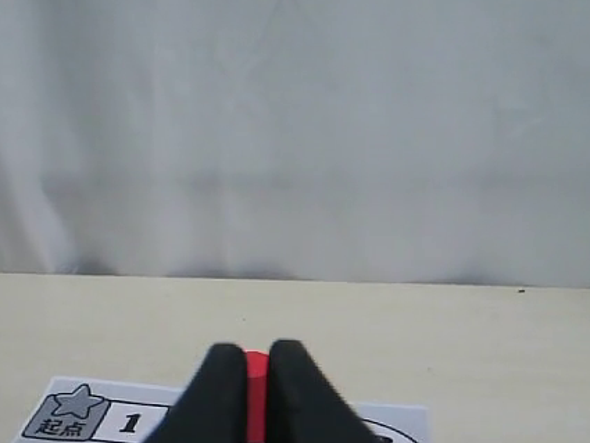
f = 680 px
Input: camera to the spot at (286, 440) longer than camera to the spot at (185, 118)?
Output: Nope.
Input: What's the distance to the spot at (580, 340) from the camera position? A rough figure will do.
Output: About 62 cm.
Input: Depth check: is the spot at (528, 31) in front of the spot at (147, 245) from the camera's point of view?
Output: Yep.
Input: The spot at (406, 142) vs the spot at (565, 396): how much deeper into the scene is the first? A rough figure will do.
Output: About 14 cm.
Input: Could you work out the distance between the spot at (565, 396) and the spot at (528, 31)? A rough figure will do.
Output: About 31 cm.
Input: The spot at (185, 118) is how far from the spot at (580, 340)? A rough figure will do.
Output: About 42 cm.
Input: Please estimate how far the spot at (286, 440) lies from the spot at (147, 245). A rough figure will do.
Output: About 68 cm.
